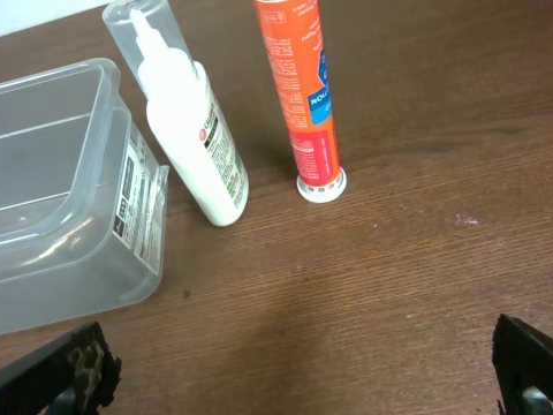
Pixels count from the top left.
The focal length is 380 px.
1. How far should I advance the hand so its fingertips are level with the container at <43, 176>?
21.1cm
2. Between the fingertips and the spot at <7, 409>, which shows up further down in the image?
The spot at <7, 409>
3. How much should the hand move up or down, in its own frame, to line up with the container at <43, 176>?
3.3cm down
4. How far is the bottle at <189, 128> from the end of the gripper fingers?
13.9cm
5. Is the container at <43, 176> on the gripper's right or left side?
Left
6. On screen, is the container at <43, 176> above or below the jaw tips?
Above
